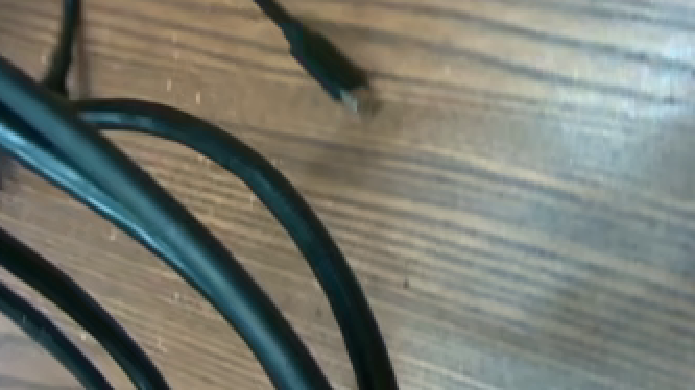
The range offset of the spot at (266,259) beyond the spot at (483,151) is 3.4 centimetres.
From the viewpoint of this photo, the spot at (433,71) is 18.9 centimetres away.
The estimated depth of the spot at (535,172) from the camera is 17.7 centimetres.
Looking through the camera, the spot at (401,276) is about 19.7 centimetres away.
